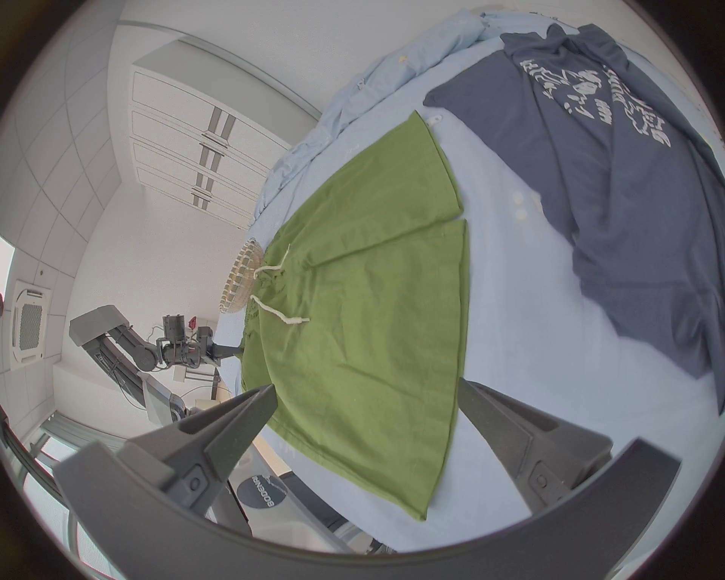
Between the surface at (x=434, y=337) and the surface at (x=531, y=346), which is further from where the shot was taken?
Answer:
The surface at (x=434, y=337).
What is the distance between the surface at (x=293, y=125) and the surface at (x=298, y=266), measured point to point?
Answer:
60.2 in.
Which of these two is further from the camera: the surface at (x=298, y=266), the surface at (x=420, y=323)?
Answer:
The surface at (x=298, y=266).
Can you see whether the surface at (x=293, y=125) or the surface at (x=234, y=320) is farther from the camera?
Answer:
The surface at (x=293, y=125).
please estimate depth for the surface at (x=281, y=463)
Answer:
9.6 in.
